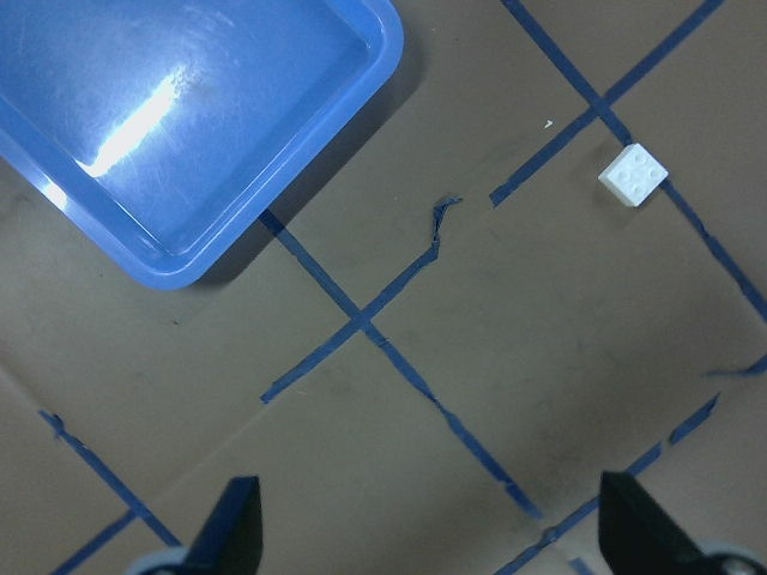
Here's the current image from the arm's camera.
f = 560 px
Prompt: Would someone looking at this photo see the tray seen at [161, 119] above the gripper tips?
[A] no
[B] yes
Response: [B]

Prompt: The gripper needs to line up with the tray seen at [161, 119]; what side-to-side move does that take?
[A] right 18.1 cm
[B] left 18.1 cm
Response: [B]

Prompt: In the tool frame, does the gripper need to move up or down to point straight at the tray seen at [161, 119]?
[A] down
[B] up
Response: [B]

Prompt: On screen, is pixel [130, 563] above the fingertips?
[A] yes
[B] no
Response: [B]

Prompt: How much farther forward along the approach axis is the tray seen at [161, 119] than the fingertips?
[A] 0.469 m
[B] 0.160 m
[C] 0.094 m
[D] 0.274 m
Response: [D]

